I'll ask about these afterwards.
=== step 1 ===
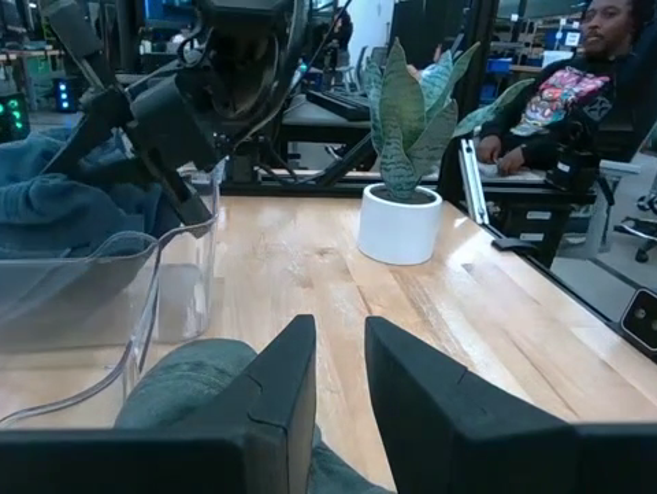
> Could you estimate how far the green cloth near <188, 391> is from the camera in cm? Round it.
17
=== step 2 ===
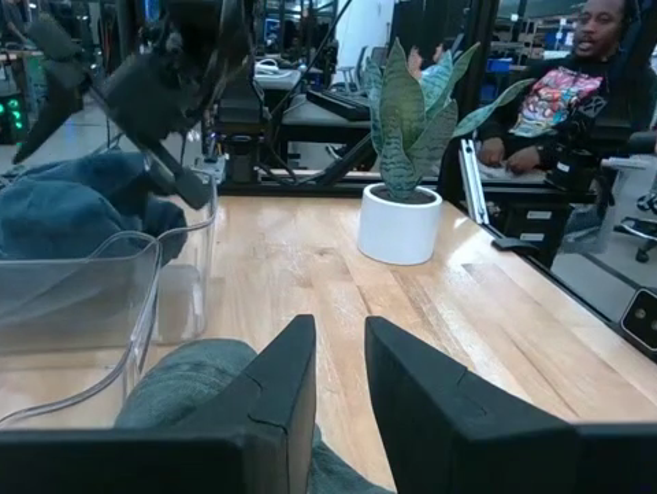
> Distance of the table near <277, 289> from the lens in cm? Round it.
47
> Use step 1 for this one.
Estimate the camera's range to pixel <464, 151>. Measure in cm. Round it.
73
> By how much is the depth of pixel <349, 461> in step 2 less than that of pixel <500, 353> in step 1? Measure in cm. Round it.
13
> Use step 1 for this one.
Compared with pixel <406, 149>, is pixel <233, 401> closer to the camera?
Yes
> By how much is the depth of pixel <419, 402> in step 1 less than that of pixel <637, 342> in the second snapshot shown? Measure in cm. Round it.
37
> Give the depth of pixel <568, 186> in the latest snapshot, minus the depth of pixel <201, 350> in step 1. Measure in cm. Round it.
58
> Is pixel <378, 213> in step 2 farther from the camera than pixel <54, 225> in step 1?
Yes
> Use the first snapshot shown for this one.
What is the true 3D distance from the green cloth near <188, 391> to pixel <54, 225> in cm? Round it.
21
